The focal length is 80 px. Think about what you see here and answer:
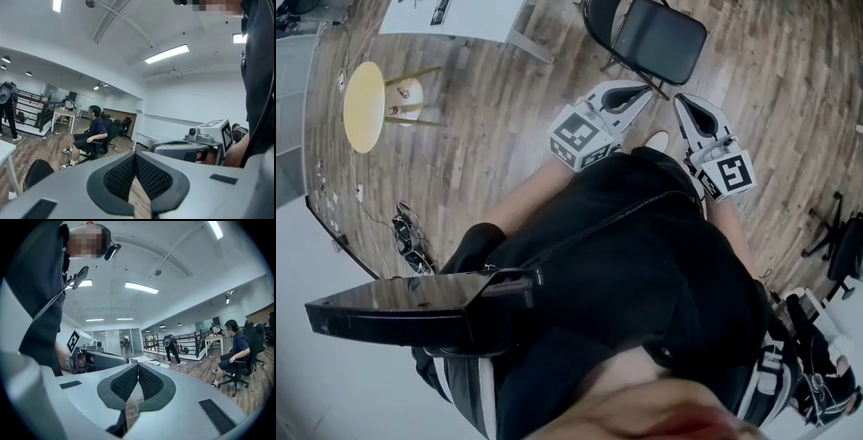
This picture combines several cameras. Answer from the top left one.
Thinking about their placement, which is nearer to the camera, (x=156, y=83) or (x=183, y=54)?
(x=183, y=54)

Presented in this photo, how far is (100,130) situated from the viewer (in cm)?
140.0

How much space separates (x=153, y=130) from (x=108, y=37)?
3711 mm

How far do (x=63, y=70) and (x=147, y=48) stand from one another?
5626mm

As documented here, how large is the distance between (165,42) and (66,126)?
16.095 feet

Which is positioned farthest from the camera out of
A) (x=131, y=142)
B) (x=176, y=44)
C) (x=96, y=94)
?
(x=96, y=94)

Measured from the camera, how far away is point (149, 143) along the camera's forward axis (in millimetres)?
3381

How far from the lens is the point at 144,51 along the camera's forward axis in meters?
2.454

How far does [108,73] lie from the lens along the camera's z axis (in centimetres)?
272.0

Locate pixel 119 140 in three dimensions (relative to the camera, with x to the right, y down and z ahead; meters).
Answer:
(-0.811, 1.408, 3.656)

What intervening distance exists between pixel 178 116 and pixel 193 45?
2133 millimetres

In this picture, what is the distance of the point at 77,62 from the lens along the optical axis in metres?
2.009

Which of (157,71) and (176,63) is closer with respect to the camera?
(176,63)

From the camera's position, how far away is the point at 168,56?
5.856 ft

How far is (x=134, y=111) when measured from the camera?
4286 mm

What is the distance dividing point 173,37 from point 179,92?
1748mm

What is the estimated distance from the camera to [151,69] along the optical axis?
3254 millimetres

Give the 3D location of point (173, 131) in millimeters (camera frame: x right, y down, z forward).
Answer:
(1282, 751, 2753)

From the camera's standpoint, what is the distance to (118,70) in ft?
9.835

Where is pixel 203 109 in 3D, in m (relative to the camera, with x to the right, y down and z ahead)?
(1.970, -0.007, 2.150)

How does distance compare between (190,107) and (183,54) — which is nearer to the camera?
(183,54)

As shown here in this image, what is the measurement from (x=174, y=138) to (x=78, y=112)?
5.774 metres

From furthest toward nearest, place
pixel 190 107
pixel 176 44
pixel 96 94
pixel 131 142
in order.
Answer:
pixel 96 94
pixel 131 142
pixel 190 107
pixel 176 44
